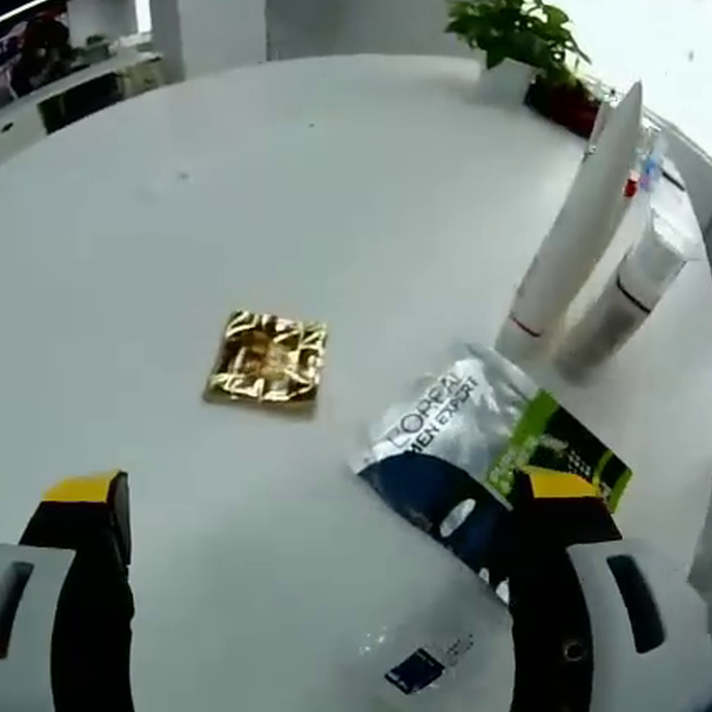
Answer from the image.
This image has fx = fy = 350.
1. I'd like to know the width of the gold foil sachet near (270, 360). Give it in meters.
0.061 m
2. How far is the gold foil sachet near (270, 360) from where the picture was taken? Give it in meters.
0.203 m
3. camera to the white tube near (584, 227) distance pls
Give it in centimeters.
11.6 cm
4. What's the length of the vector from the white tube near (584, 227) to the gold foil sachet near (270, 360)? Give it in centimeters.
18.0 cm
